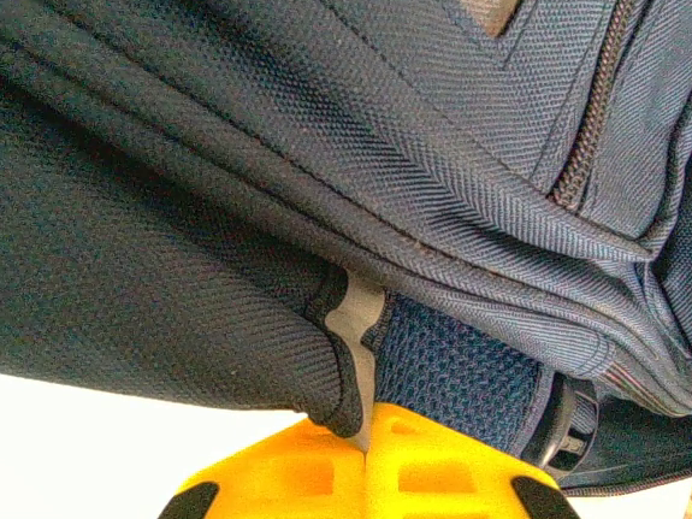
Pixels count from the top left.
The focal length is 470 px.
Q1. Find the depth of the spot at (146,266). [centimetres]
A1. 7.2 cm

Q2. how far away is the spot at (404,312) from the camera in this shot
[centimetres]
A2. 10.9 cm

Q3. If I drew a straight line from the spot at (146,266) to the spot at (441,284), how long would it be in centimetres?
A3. 5.6 cm

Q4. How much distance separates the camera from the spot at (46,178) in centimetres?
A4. 6.6 cm

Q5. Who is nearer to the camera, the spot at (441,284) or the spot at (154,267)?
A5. The spot at (154,267)

